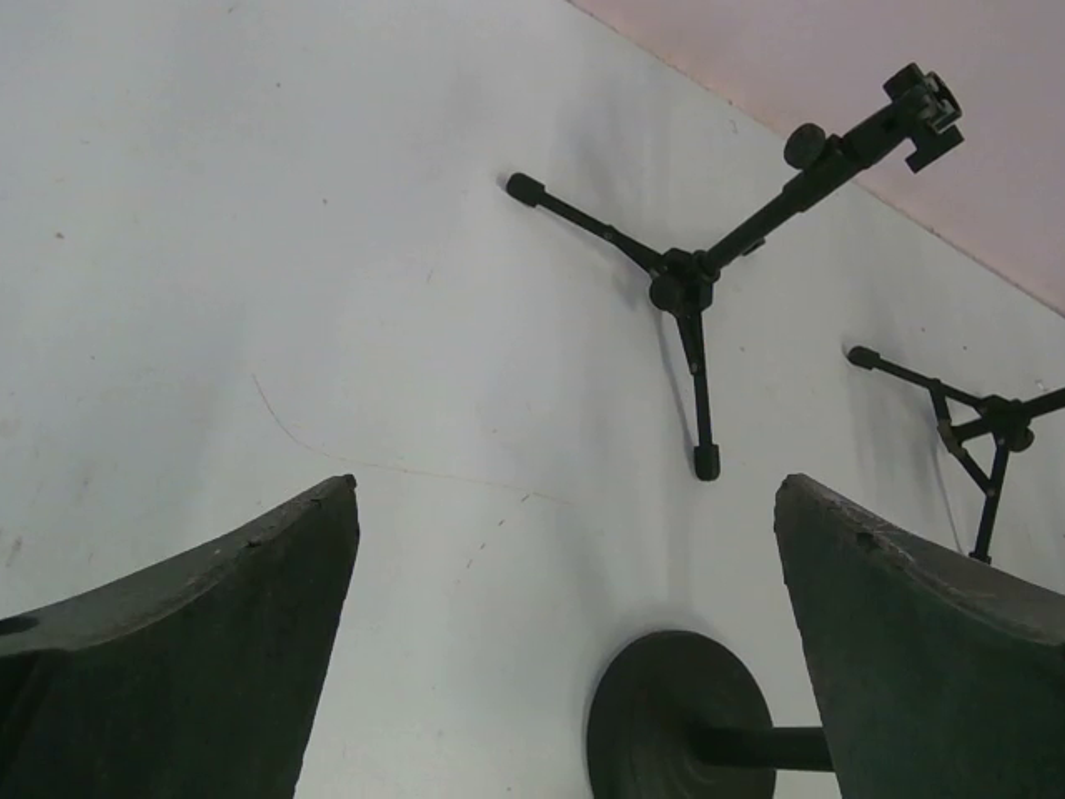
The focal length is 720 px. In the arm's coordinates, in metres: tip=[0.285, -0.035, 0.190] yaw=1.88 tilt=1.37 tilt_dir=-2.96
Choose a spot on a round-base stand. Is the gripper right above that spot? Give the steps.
Round-base stand: at (678, 726)
Where the gripper would land: (334, 621)
Offset right in the image: about 0.166 m
Offset up in the image: about -0.036 m
Image right, in the arm's axes = (cos(yaw), sin(yaw)) = (cos(1.88), sin(1.88)) = (-0.304, 0.953)
Image up, in the arm's axes = (-sin(yaw), cos(yaw)) = (-0.953, -0.304)
Move = offset right * image right + offset up * image up = 0.166 * (-0.304, 0.953) + (-0.036) * (-0.953, -0.304) = (-0.016, 0.169) m
Goal = tip + move = (0.285, -0.035) + (-0.016, 0.169) = (0.269, 0.134) m
Distance to move = sqrt((-0.016)^2 + 0.169^2) = 0.170 m
Lined up (within 0.02 m)? 0.170 >= 0.02, so no
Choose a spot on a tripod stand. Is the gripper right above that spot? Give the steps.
Tripod stand: at (696, 275)
Where the gripper would land: (334, 621)
Offset right in the image: about 0.175 m
Offset up in the image: about 0.212 m
Image right, in the arm's axes = (cos(yaw), sin(yaw)) = (cos(1.88), sin(1.88)) = (-0.304, 0.953)
Image up, in the arm's axes = (-sin(yaw), cos(yaw)) = (-0.953, -0.304)
Move = offset right * image right + offset up * image up = 0.175 * (-0.304, 0.953) + 0.212 * (-0.953, -0.304) = (-0.255, 0.102) m
Goal = tip + move = (0.285, -0.035) + (-0.255, 0.102) = (0.030, 0.067) m
Distance to move = sqrt((-0.255)^2 + 0.102^2) = 0.275 m
Lined up (within 0.02 m)? 0.275 >= 0.02, so no
